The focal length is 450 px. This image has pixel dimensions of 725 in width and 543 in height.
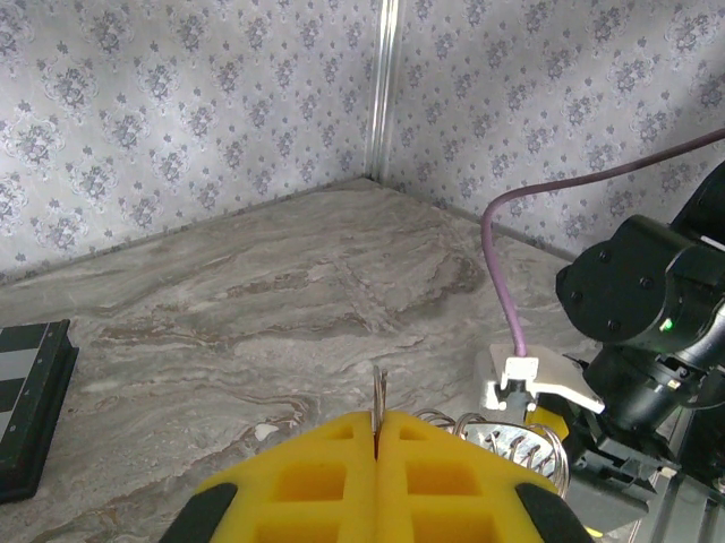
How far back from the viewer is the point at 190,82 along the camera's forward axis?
26.89 inches

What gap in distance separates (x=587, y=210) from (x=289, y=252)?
1.743ft

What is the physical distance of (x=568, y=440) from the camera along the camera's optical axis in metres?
0.288

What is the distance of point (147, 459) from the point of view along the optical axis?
1.262 feet

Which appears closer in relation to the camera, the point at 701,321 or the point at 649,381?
the point at 701,321

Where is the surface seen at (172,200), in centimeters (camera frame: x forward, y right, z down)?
(73.9, -32.6, -12.0)

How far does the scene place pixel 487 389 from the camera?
11.75 inches

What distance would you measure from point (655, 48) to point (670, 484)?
601 millimetres

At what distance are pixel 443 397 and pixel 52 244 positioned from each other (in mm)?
580

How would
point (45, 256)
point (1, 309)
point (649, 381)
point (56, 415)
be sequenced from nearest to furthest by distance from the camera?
point (649, 381), point (56, 415), point (1, 309), point (45, 256)

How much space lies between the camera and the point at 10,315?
20.76 inches

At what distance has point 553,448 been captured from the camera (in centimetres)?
27.4

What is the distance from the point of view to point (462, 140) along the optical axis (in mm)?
915

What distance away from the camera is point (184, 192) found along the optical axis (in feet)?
2.451

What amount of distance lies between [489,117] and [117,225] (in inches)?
27.10

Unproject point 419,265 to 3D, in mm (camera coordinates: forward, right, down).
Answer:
(708, 82, -11)

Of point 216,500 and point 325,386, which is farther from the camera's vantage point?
point 325,386

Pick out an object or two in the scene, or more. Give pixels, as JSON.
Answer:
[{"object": "keyring", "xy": [380, 398]}]
